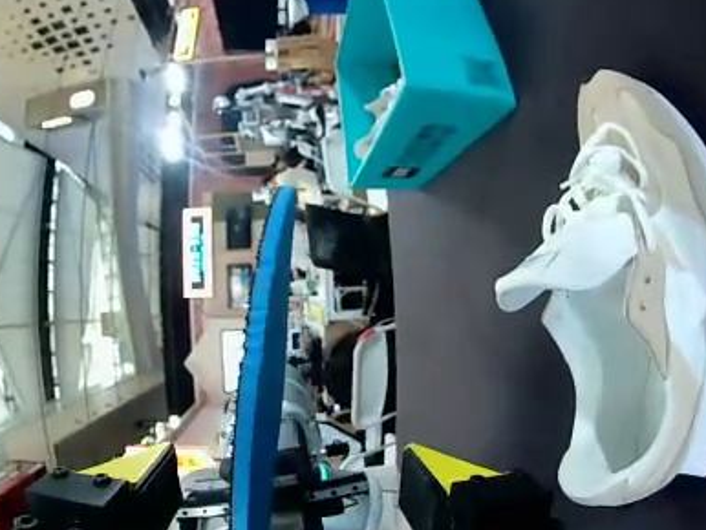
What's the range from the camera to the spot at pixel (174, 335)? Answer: roughly 265.5 in
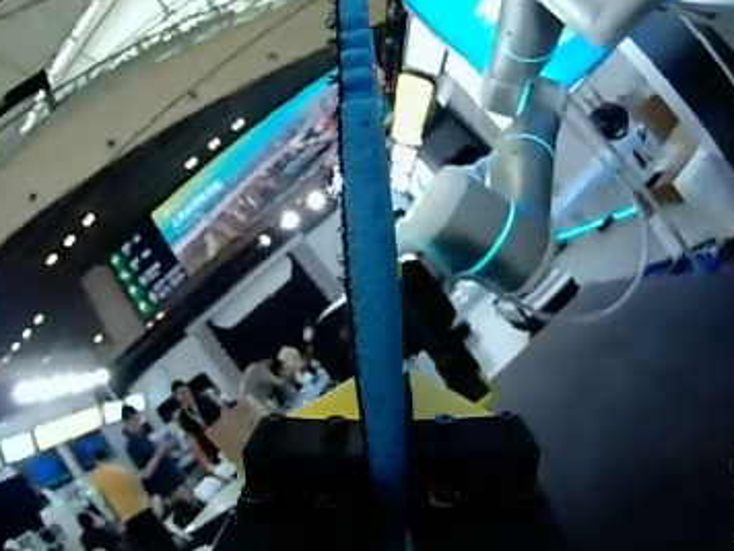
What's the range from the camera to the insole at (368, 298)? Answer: roughly 2.6 in
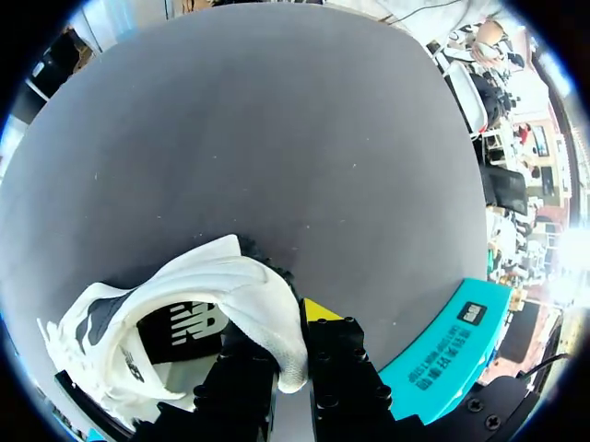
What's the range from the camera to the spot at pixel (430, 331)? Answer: roughly 10.0 in
